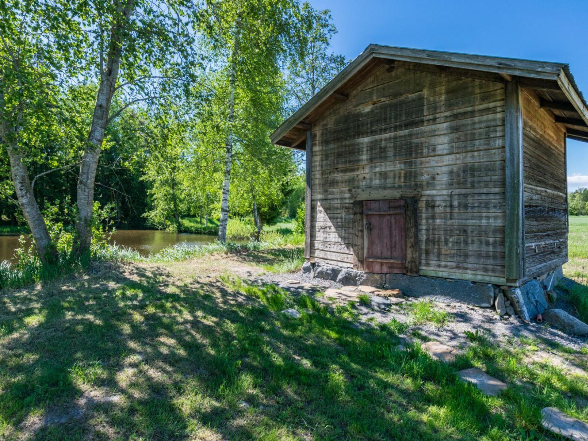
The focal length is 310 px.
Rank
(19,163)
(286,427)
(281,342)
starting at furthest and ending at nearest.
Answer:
(19,163) > (281,342) > (286,427)

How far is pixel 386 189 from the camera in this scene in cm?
704

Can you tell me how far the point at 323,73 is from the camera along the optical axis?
16738mm

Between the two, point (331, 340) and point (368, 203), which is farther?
point (368, 203)

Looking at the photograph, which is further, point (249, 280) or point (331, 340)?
point (249, 280)

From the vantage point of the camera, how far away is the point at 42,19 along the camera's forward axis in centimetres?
594

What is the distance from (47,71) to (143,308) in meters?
5.59

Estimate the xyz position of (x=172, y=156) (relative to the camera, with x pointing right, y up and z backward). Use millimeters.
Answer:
(-3829, 2011, -9469)

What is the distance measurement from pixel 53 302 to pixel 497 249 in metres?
7.69

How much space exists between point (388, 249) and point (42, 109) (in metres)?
7.55

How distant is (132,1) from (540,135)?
9.63 meters

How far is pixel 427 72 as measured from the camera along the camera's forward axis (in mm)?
6498

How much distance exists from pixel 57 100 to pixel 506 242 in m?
9.99

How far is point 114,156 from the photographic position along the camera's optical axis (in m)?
11.1

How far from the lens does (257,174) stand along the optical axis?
13991 mm

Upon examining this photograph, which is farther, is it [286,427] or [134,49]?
[134,49]

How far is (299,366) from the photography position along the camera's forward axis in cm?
368

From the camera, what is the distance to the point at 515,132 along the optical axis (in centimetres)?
555

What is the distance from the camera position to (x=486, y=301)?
596 cm

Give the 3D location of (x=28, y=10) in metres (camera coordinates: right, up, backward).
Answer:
(-5.11, 4.05, -5.52)

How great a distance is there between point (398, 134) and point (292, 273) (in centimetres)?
459

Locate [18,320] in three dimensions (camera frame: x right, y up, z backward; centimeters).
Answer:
(-390, -140, -426)

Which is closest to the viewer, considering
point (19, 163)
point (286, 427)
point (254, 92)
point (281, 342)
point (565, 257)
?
point (286, 427)
